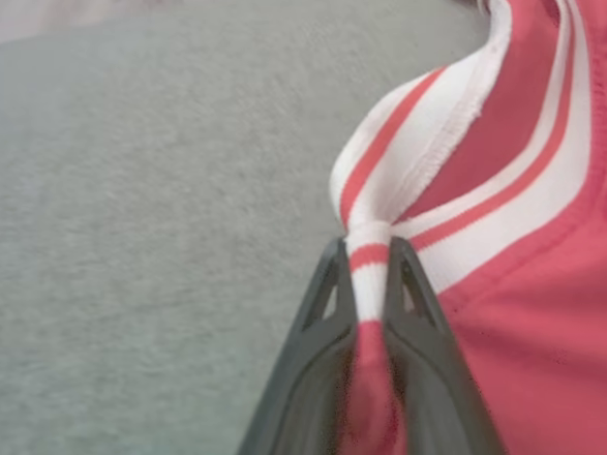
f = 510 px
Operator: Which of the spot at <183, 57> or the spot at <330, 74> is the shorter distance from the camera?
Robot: The nearer to the camera, of the spot at <183, 57> and the spot at <330, 74>, is the spot at <330, 74>.
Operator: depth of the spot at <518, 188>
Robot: Along the camera's viewing axis, the spot at <518, 188> is 12.5 centimetres out.
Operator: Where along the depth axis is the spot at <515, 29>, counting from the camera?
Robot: The depth at the spot at <515, 29> is 14.0 centimetres.
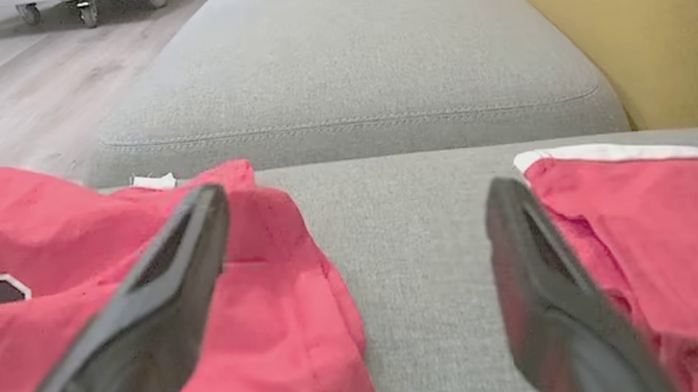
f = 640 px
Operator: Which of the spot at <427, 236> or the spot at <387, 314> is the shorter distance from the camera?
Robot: The nearer to the camera, of the spot at <427, 236> and the spot at <387, 314>, is the spot at <387, 314>.
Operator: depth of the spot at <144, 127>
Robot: Along the camera's viewing axis, the spot at <144, 127> is 64.0 centimetres out.
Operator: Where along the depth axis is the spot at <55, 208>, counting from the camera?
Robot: The depth at the spot at <55, 208> is 32.5 centimetres.
